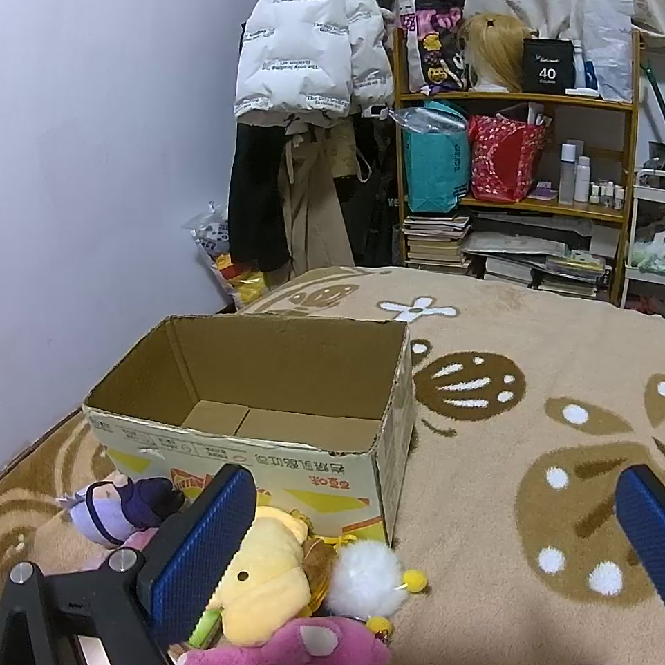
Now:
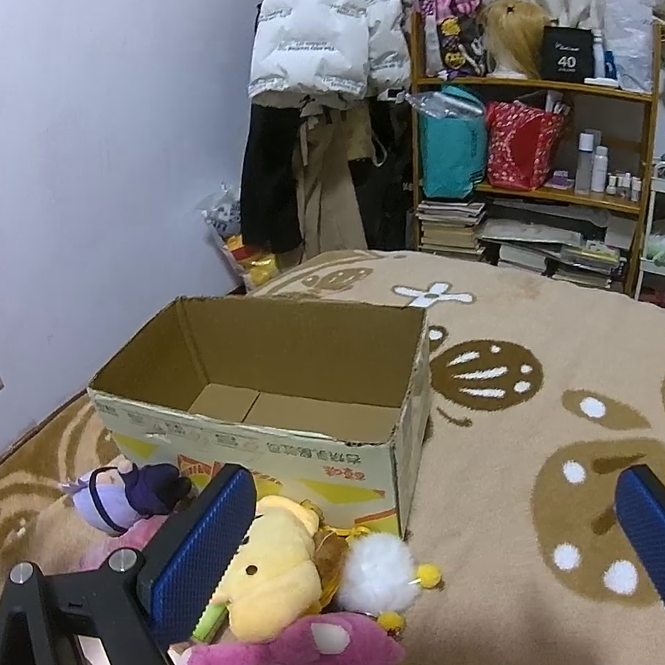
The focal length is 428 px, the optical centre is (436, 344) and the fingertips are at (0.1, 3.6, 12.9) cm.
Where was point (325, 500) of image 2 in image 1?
[312, 509]
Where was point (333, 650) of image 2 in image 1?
[322, 652]
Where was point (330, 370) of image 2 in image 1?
[316, 384]
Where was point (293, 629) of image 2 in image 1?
[284, 632]
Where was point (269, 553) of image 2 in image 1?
[260, 559]
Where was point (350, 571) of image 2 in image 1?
[337, 577]
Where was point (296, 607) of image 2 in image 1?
[287, 612]
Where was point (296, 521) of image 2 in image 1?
[285, 530]
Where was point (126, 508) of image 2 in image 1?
[122, 521]
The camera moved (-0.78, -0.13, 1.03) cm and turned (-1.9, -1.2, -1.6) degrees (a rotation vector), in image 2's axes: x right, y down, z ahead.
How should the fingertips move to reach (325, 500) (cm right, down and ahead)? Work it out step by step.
In image 1: (312, 509)
Lens distortion: too large to triangulate
Estimated depth ≈ 25.4 cm
Right of the camera ≈ -7.1 cm
Down from the camera ≈ 9.9 cm
Offset = (right, down, depth) − fingertips = (-7.1, 9.9, 25.4) − (0.1, 3.6, 12.9) = (-7.2, 6.3, 12.5) cm
Is that point where the fingertips would close? no
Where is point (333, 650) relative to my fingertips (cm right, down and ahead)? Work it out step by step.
In image 1: (322, 652)
Lens distortion: too large to triangulate
Estimated depth ≈ 16.4 cm
Right of the camera ≈ -5.0 cm
Down from the camera ≈ 14.8 cm
Offset = (right, down, depth) − fingertips = (-5.0, 14.8, 16.4) − (0.1, 3.6, 12.9) = (-5.1, 11.2, 3.5) cm
Is that point where the fingertips would close? no
